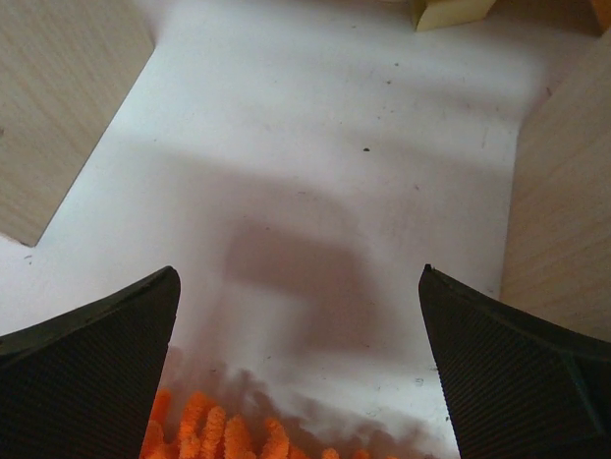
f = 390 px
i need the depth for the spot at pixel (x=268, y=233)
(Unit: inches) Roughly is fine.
8 in
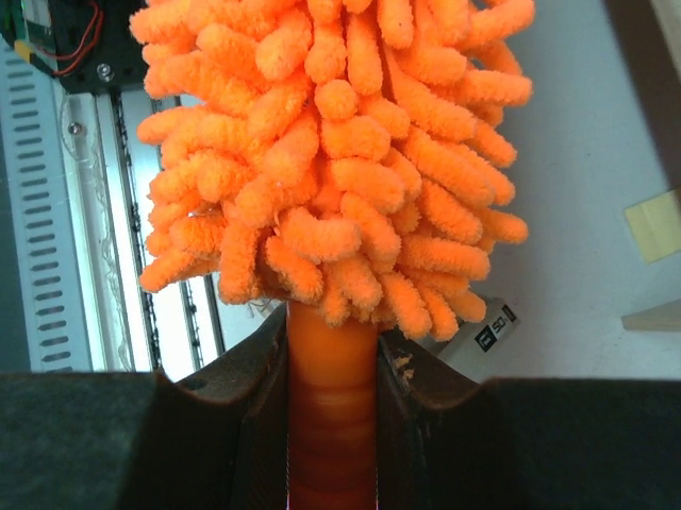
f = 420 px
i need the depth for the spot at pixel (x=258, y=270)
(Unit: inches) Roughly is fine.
4 in
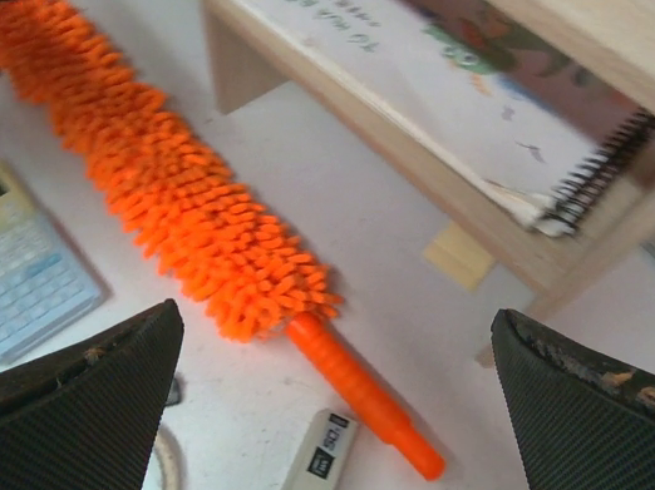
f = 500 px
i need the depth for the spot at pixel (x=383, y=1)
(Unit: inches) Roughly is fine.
14 in
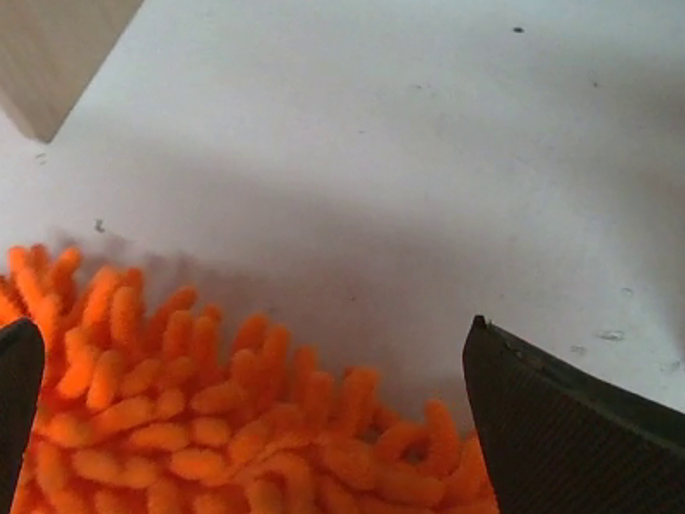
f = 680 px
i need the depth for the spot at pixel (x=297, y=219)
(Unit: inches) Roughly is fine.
9 in
